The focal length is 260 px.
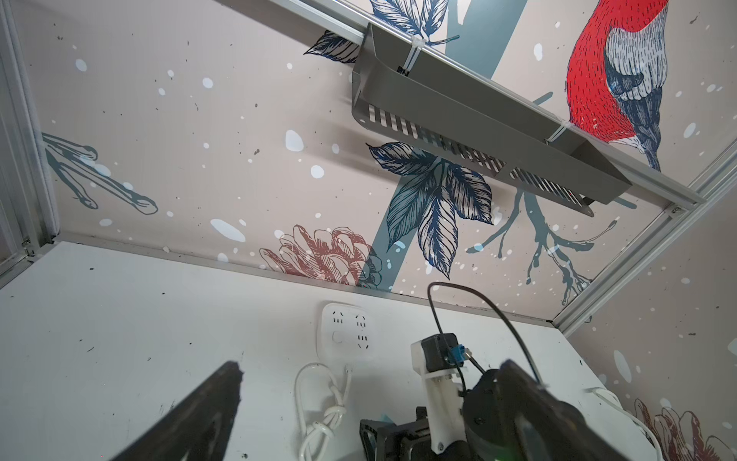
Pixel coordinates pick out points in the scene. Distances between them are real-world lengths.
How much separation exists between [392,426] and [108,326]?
374 mm

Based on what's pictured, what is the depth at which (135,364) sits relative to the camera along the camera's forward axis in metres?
0.314

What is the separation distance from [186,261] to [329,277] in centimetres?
27.1

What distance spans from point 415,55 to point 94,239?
1.915 ft

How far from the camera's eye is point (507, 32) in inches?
15.53

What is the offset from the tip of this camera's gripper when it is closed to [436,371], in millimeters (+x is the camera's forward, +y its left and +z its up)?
(166, -70, -87)

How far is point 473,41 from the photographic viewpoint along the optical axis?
1.293 ft

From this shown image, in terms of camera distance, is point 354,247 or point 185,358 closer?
point 185,358

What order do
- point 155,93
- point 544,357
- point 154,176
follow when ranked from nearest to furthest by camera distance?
point 155,93 < point 154,176 < point 544,357

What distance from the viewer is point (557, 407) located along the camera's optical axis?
69 mm

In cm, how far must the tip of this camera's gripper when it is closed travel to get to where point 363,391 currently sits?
35.3

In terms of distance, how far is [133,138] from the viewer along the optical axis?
38.7 centimetres

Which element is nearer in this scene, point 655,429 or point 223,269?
point 223,269

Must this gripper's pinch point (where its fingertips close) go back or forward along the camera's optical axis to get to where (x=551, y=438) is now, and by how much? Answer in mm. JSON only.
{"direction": "back", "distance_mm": 27}

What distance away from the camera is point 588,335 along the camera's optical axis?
28.57 inches

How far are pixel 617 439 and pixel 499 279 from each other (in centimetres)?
34.1

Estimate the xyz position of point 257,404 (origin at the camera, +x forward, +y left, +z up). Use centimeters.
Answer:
(32.9, 13.9, -21.4)

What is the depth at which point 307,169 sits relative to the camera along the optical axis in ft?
1.490

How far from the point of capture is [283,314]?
447mm

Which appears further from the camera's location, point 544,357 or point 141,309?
point 544,357

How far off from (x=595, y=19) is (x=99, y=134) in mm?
766

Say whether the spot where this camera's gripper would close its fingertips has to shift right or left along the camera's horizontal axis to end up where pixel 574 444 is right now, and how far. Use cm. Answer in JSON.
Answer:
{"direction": "right", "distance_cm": 4.9}

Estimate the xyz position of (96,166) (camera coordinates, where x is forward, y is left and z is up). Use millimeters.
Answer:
(396, 414, 83)

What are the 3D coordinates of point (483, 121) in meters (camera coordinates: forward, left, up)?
(0.276, -0.124, 0.102)

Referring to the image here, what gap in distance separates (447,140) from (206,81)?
34.1 centimetres

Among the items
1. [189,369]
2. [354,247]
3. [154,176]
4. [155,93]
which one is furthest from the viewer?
[354,247]

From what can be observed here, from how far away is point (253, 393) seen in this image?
337 millimetres
